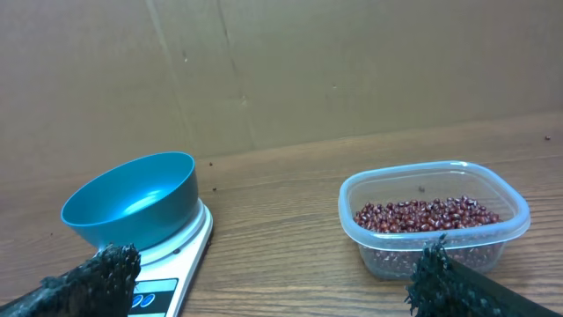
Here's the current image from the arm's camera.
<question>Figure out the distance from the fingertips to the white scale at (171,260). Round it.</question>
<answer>Approximately 0.29 metres.</answer>
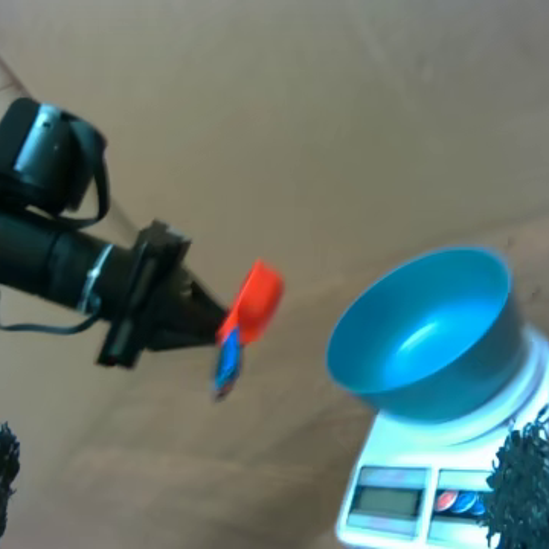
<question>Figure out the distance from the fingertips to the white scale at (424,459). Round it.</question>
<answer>Approximately 0.34 metres.</answer>
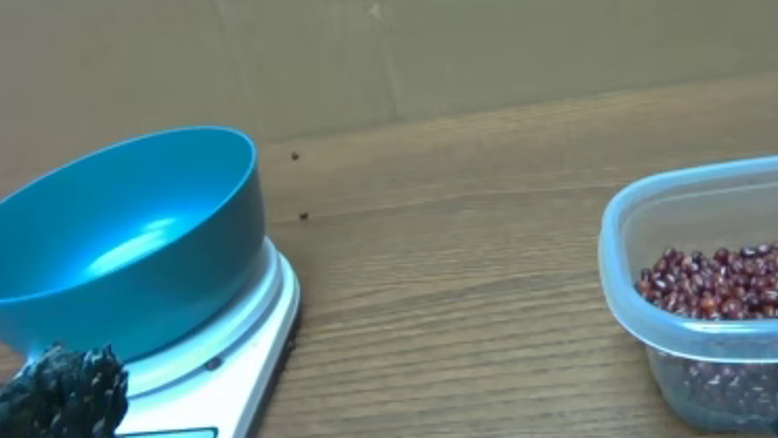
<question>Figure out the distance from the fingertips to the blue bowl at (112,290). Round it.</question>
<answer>Approximately 0.27 metres.</answer>
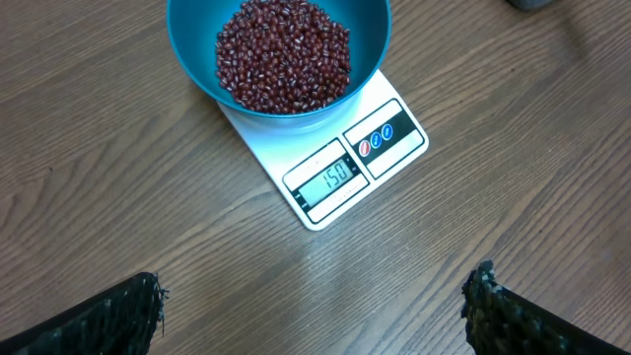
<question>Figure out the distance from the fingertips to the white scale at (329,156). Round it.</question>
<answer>Approximately 0.22 metres.</answer>
